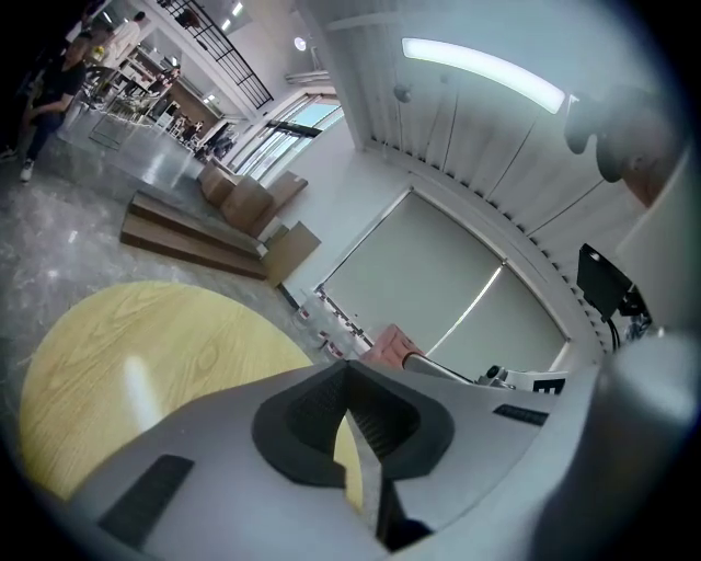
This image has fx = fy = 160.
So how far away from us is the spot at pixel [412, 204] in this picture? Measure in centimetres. It's 214.8 centimetres away.
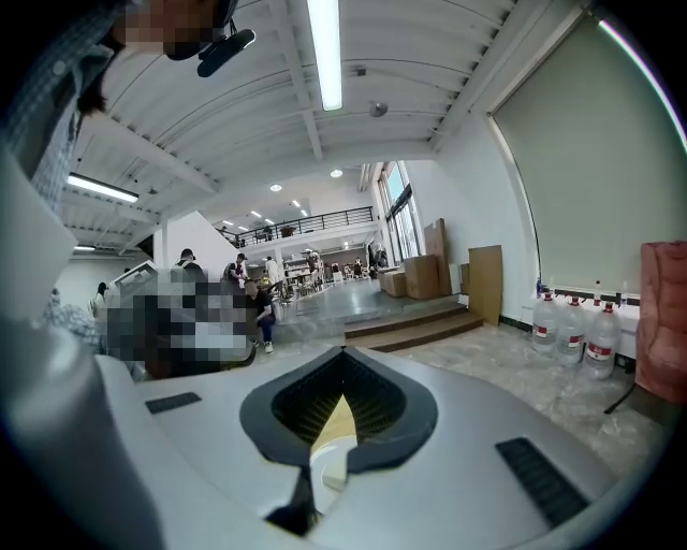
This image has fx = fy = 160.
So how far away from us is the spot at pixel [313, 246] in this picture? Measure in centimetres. It's 476.0 centimetres away.
